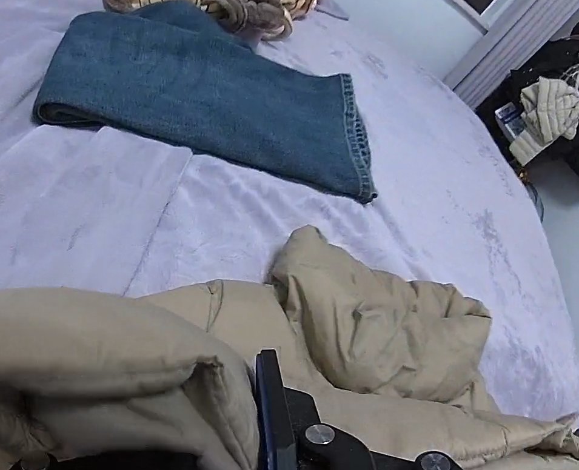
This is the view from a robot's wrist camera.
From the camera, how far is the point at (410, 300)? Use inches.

Around 14.5 in

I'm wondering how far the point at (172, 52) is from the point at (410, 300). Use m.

Around 0.404 m

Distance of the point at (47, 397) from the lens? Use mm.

Around 55 mm

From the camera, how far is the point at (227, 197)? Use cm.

Around 38.2 cm

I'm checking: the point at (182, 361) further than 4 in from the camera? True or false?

False

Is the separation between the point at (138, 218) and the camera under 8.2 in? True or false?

False

